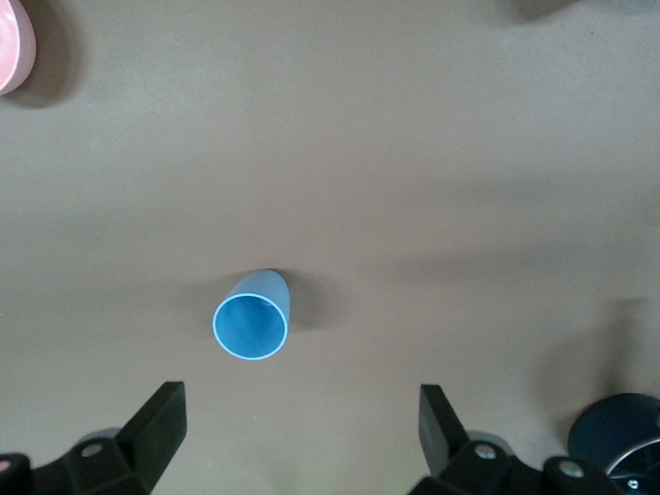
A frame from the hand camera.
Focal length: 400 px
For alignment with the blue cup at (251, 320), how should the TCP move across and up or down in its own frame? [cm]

Go 8.6 cm to the left and 6.5 cm down.

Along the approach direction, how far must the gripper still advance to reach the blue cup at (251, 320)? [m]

That'd be 0.321 m.

